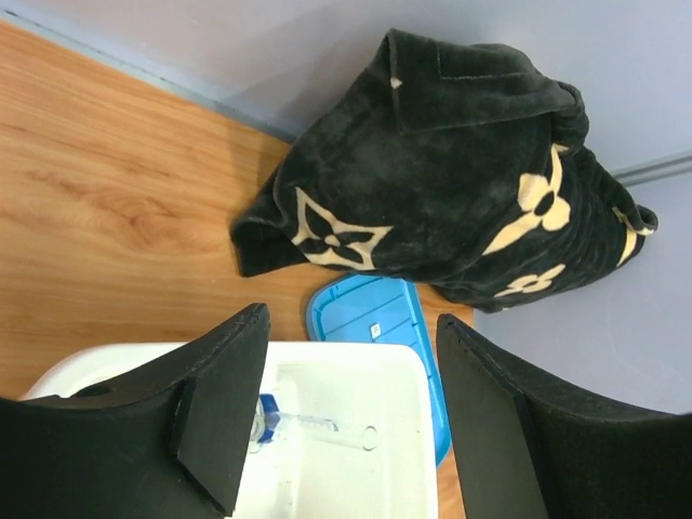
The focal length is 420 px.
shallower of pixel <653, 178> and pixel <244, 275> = Pixel <244, 275>
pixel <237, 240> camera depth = 48 cm
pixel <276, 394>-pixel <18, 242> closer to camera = Pixel <18, 242>
